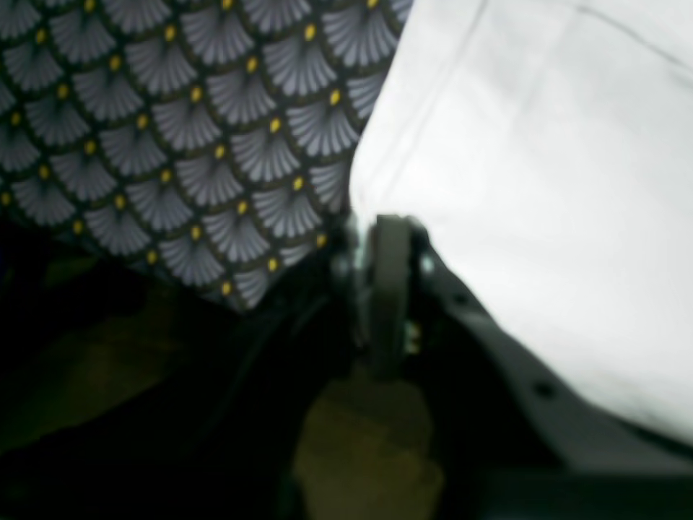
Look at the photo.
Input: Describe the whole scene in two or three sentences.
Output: A piece of white fabric lies on the right, beside a dark surface patterned with grey fans and yellow dots. Blurry black gripper parts reach in from the bottom and meet at the corner of the white fabric. The area below the patterned surface is dim and out of focus.
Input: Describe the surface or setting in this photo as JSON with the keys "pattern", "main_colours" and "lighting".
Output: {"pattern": "repeating fan or scallop shapes with small yellow dots", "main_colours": ["dark navy or black", "grey", "yellow"], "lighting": "bright on the upper part, dim along the bottom"}
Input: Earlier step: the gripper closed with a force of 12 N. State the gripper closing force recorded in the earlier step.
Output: 12 N
Input: Measured from the camera, is the point at column 523, row 297 farther than the point at column 510, row 344?
Output: Yep.
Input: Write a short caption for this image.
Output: Gripper at the corner of white fabric
